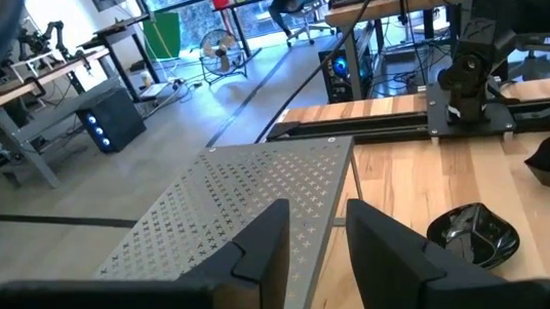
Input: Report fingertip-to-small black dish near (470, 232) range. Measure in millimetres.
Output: 334
